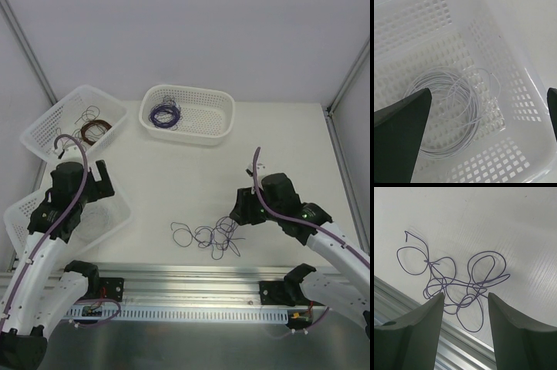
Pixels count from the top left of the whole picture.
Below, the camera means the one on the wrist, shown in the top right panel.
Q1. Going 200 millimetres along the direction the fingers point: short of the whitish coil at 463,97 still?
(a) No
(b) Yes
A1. a

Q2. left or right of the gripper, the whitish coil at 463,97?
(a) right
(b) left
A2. b

